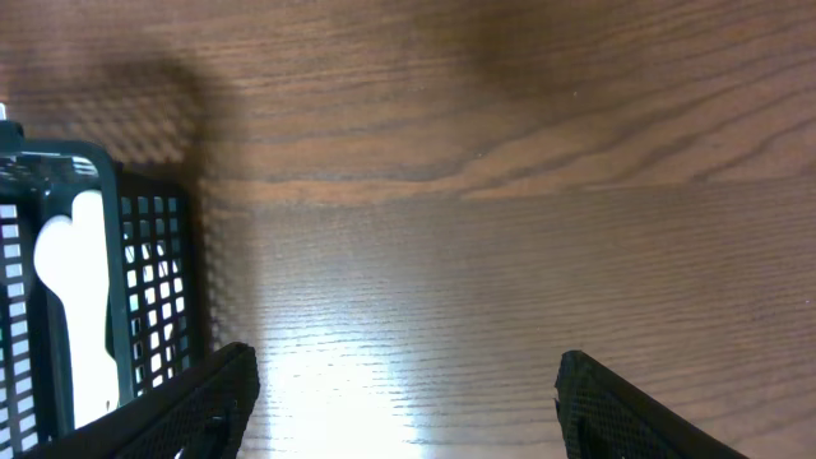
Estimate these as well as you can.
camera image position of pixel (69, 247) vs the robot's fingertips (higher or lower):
Higher.
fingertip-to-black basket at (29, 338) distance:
29 centimetres.
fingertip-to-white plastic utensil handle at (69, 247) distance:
27 centimetres.
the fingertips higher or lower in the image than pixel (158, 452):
Higher.
